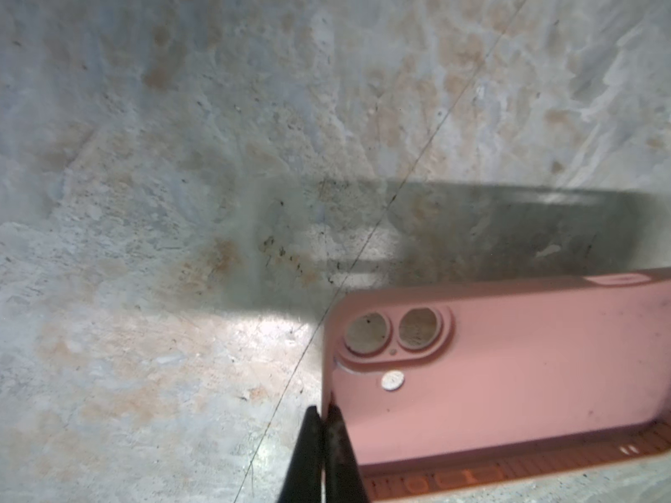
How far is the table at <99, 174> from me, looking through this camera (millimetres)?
about 93 millimetres
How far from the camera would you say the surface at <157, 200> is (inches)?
about 3.8 inches
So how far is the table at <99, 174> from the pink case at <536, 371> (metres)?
about 0.167 metres
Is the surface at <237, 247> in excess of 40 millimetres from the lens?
yes
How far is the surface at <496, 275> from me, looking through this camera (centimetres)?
about 12.6 centimetres
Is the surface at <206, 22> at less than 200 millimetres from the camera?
yes
